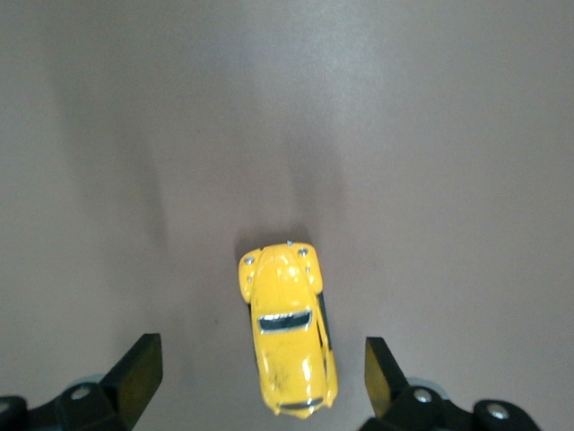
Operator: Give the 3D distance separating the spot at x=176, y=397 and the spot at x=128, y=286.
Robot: 7.8 cm
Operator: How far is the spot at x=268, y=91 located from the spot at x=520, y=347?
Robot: 22.3 cm
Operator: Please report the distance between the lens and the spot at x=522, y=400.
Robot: 22.1 cm
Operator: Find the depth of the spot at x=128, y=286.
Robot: 21.5 cm
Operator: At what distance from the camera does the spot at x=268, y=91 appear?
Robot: 20.3 cm
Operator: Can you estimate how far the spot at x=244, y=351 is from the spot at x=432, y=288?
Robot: 12.4 cm
